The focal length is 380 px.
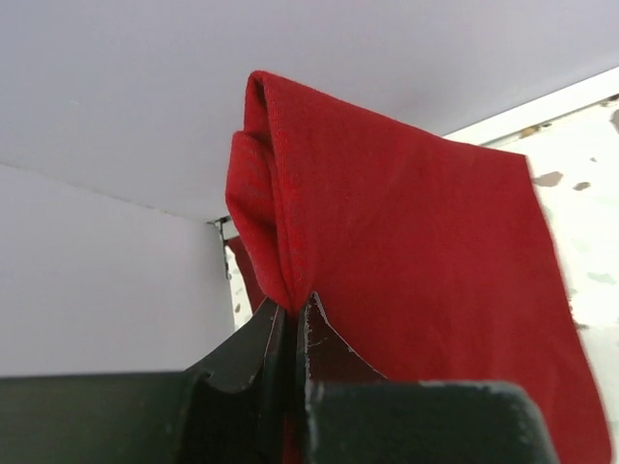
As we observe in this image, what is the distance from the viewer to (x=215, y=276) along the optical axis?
449mm

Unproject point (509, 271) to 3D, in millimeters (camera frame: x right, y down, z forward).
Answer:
(140, 26, 271)

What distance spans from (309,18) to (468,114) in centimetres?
17.5

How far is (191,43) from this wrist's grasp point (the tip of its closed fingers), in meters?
0.15

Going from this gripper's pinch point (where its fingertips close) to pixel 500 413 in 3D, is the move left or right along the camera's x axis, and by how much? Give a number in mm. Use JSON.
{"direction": "right", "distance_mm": 24}

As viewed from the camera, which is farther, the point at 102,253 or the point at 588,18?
the point at 102,253

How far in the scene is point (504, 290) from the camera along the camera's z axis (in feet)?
0.87

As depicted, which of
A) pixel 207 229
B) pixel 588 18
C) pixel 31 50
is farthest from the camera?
pixel 207 229

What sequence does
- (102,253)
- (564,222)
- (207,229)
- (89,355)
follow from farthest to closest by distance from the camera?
1. (207,229)
2. (102,253)
3. (89,355)
4. (564,222)

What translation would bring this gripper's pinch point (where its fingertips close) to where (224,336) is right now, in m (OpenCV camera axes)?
(-0.094, 0.090, 0.274)

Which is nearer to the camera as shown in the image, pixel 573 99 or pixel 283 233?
pixel 283 233

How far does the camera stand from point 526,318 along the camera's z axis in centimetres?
26.2

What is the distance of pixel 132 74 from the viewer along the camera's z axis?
219mm

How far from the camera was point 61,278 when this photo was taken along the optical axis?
1.003ft

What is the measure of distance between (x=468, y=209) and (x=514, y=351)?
0.332 ft

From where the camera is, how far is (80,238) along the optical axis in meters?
0.33

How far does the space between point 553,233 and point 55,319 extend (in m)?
0.39

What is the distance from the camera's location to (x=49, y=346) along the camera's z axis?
0.931ft

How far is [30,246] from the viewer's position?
0.29 m

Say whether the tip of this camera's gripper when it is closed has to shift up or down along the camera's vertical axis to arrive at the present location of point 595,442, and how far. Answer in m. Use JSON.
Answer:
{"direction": "down", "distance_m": 0.107}

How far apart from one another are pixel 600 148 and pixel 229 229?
1.226 feet

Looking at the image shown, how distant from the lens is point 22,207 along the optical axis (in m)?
0.29

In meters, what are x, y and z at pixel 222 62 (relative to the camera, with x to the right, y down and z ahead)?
(-0.055, -0.102, 0.221)

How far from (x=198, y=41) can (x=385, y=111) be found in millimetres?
148

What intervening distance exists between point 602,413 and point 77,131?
40.2 centimetres

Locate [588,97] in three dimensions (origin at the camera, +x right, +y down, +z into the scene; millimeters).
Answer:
(210, -106, 287)

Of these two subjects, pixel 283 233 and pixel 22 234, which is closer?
pixel 283 233
